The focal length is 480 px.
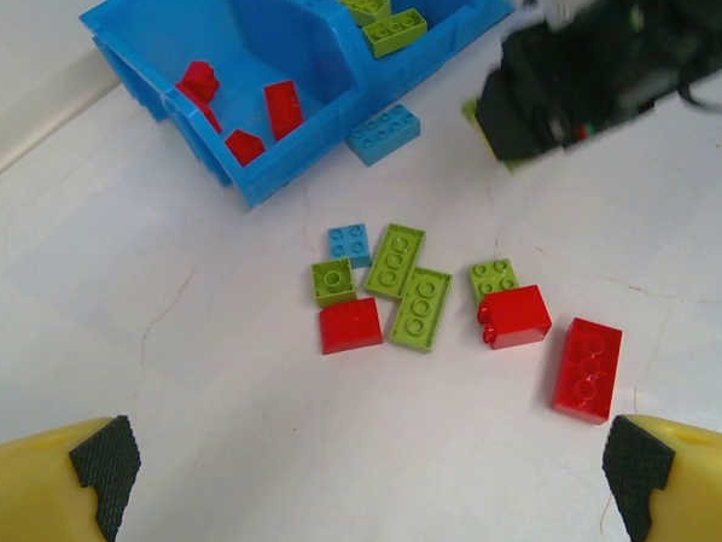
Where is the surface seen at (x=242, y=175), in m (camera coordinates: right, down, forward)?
(-0.098, -0.078, 0.388)

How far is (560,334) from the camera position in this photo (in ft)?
1.15

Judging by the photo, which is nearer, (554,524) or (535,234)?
(554,524)

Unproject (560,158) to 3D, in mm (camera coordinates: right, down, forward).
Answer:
(180, -101, 425)

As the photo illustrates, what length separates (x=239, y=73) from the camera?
0.53m

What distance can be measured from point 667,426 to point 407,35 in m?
0.50

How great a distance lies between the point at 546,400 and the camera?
1.079 ft

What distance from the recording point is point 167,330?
39.5cm

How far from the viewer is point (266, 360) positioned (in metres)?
0.37

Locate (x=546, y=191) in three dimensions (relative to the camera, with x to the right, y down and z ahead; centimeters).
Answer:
(16.1, -6.9, 41.1)

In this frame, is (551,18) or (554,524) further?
(554,524)

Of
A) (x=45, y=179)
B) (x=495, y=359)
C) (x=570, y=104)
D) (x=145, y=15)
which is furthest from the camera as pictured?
(x=45, y=179)

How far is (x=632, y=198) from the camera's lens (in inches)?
15.61

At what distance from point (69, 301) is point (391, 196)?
0.30 m

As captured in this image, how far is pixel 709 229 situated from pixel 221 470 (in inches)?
16.34

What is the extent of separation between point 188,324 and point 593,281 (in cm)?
32.6

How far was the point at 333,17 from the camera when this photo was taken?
0.39 metres

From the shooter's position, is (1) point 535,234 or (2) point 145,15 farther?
(2) point 145,15

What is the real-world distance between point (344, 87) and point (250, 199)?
13.9cm

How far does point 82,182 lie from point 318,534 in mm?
415

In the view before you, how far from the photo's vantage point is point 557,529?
292mm

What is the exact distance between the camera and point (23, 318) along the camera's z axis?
42.0 centimetres

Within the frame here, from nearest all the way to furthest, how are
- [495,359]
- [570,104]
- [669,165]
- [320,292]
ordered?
[570,104] < [495,359] < [320,292] < [669,165]
